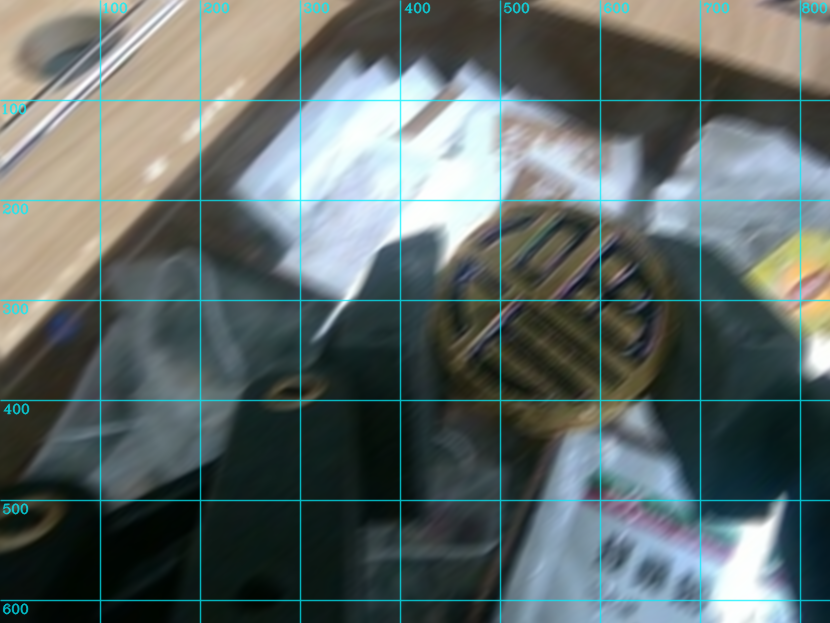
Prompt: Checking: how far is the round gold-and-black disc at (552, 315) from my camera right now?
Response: Roughly 90 mm

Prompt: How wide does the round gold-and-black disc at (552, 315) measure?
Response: Roughly 32 mm

